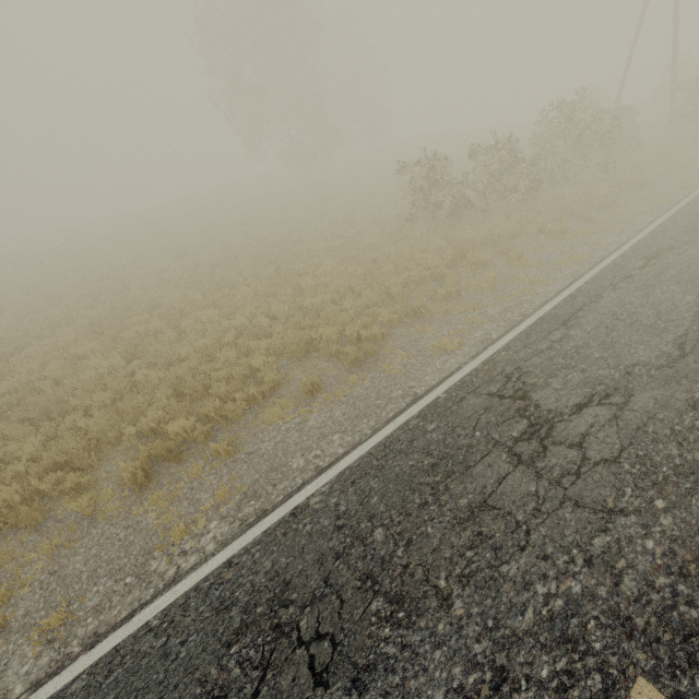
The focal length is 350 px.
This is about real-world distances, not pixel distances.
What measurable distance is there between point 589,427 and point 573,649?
108 inches

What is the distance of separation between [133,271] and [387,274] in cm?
1281

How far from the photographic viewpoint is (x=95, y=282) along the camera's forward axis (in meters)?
16.4

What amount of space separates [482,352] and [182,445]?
582cm

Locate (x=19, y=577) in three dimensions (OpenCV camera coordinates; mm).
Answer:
(-4645, 3202, 4914)

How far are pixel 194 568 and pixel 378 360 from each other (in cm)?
478

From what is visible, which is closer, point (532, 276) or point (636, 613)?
point (636, 613)

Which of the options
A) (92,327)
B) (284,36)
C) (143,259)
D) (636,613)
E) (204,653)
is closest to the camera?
(636,613)

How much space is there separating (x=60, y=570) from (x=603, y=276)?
11.7 meters

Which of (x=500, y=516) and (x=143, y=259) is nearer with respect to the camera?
(x=500, y=516)

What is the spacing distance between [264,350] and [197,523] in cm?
461

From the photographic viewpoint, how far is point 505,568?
364 cm

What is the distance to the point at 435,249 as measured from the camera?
40.5ft

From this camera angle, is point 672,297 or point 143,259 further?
point 143,259

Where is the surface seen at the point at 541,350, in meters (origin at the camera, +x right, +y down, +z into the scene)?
(3.56, 0.01, 6.50)

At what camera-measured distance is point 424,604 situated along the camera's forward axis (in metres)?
3.52

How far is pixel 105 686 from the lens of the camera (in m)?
3.54

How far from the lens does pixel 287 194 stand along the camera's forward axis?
90.4 feet

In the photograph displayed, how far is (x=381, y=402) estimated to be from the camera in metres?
6.46

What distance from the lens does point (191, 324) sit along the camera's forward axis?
1080 cm

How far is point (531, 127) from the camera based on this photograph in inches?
1372

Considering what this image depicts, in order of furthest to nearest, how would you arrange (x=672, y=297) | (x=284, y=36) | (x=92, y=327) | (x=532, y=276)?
(x=284, y=36) → (x=92, y=327) → (x=532, y=276) → (x=672, y=297)
